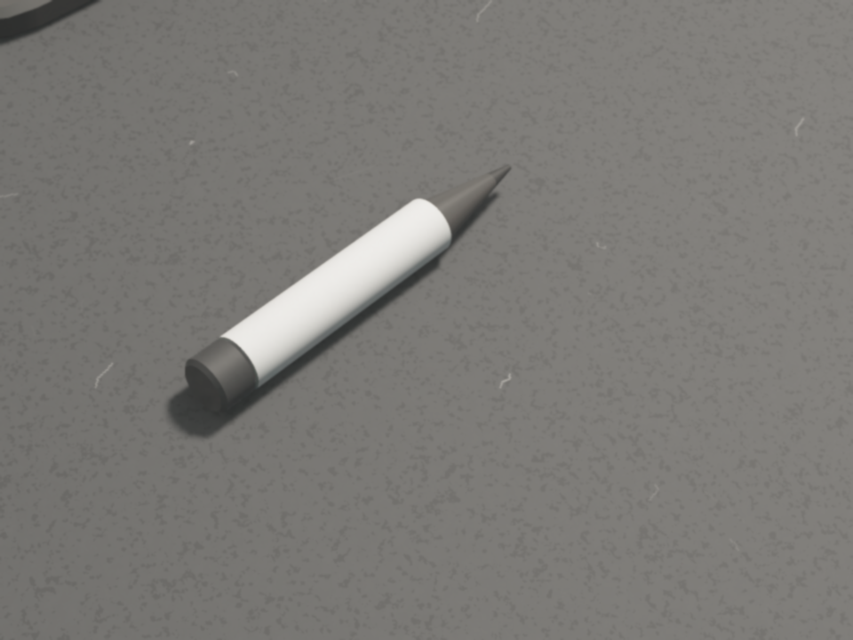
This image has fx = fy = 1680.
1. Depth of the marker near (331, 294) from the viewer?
It's 365 millimetres away.
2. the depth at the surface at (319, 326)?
Roughly 364 millimetres.
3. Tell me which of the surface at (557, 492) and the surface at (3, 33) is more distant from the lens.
the surface at (3, 33)
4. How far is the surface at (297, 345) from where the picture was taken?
It's 360 millimetres away.
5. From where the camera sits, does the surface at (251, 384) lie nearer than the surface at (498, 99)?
Yes
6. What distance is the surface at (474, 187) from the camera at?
I'd say 394 millimetres.
